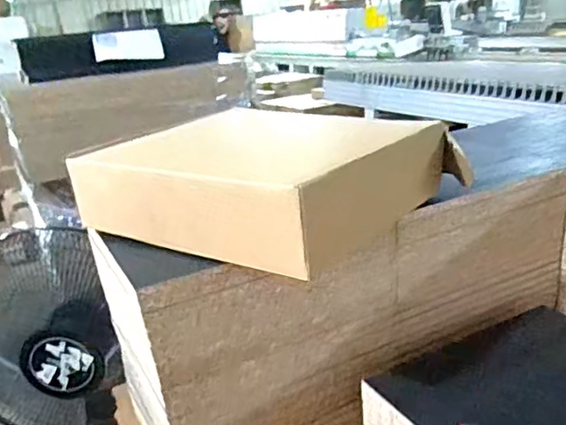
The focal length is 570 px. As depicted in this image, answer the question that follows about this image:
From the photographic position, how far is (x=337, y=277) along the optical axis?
1.940 ft

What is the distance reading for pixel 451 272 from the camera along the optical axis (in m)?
0.69

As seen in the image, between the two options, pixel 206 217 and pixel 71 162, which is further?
pixel 71 162

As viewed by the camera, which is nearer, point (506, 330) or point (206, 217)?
point (206, 217)

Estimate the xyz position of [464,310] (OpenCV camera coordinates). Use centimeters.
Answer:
(23.9, 12.9, 72.4)

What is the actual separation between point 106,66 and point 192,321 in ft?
5.05

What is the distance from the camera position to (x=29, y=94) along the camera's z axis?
181.0 cm

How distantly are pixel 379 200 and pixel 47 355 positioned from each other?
66.6 centimetres

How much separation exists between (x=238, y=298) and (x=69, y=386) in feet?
1.85

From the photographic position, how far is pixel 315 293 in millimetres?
584

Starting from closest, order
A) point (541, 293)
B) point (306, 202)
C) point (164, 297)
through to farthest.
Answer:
1. point (306, 202)
2. point (164, 297)
3. point (541, 293)

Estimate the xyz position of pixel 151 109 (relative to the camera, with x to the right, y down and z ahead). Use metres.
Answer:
(-0.420, -0.325, 1.911)

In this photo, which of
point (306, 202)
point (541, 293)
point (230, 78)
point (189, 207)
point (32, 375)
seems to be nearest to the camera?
point (306, 202)

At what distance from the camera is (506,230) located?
2.313 ft

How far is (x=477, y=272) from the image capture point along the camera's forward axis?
0.71 m

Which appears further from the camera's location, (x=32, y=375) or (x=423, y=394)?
(x=32, y=375)

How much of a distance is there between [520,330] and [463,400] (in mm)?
107

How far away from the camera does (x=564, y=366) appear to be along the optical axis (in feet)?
2.00

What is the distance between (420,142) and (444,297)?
218mm

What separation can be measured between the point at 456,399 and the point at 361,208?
269 millimetres

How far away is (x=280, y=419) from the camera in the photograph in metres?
0.61

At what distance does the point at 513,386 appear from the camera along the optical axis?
24.59 inches

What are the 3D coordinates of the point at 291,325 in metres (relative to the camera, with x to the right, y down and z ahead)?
(0.009, 0.119, 0.582)
